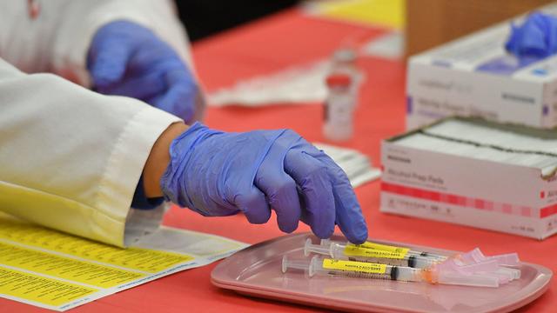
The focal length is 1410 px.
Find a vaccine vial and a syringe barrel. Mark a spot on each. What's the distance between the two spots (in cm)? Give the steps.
Vaccine vial: pixel (339, 108), depth: about 134.5 cm
Syringe barrel: pixel (379, 256), depth: about 100.3 cm
Gap across the image: about 11.8 cm
Depth gap = 134.5 - 100.3 = 34.2 cm
Distance = sqrt(gap across the image^2 + depth gap^2) = sqrt(11.8^2 + 34.2^2) = 36.2 cm
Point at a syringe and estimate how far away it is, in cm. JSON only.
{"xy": [385, 271], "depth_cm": 98.3}
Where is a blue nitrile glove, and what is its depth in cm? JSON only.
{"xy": [263, 181], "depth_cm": 97.4}
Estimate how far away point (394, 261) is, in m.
0.998
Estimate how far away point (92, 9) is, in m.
1.382
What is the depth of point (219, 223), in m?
1.124
